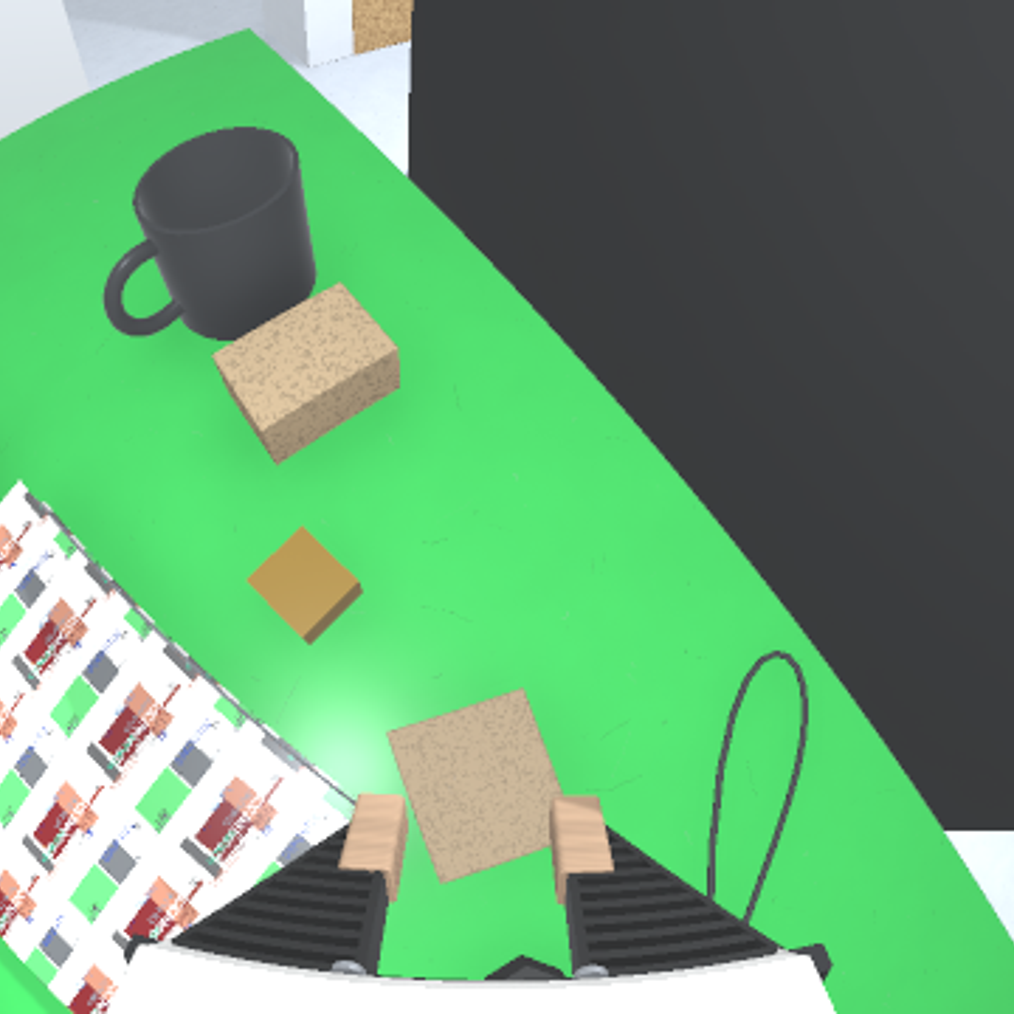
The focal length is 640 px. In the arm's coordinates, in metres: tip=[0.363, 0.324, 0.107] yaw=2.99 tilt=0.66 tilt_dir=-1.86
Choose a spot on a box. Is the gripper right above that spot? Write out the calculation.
Box: pixel (477, 784)
Going straight down, the gripper lands at: (457, 791)
Error right in the image: about 0.008 m
Error up in the image: about 0.003 m
Image right, in the arm's axes = (cos(yaw), sin(yaw)) = (cos(2.99), sin(2.99)) = (-0.989, 0.151)
Image up, in the arm's axes = (-sin(yaw), cos(yaw)) = (-0.151, -0.989)
Move = error right * image right + error up * image up = 0.008 * (-0.989, 0.151) + 0.003 * (-0.151, -0.989) = (-0.008, -0.002) m
Target = tip + move = (0.363, 0.324) + (-0.008, -0.002) = (0.355, 0.322) m
Length of the move = sqrt((-0.008)^2 + (-0.002)^2) = 0.008 m
Lined up (within 0.02 m)? 0.008 < 0.02, so yes
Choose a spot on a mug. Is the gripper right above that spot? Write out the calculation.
Mug: pixel (229, 257)
Going straight down, the gripper lands at: (457, 791)
Error right in the image: about -0.115 m
Error up in the image: about 0.221 m
Image right, in the arm's axes = (cos(yaw), sin(yaw)) = (cos(2.99), sin(2.99)) = (-0.989, 0.151)
Image up, in the arm's axes = (-sin(yaw), cos(yaw)) = (-0.151, -0.989)
Move = error right * image right + error up * image up = -0.115 * (-0.989, 0.151) + 0.221 * (-0.151, -0.989) = (0.080, -0.236) m
Target = tip + move = (0.363, 0.324) + (0.080, -0.236) = (0.443, 0.088) m
Length of the move = sqrt(0.080^2 + (-0.236)^2) = 0.249 m
Lined up (within 0.02 m)? 0.249 >= 0.02, so no
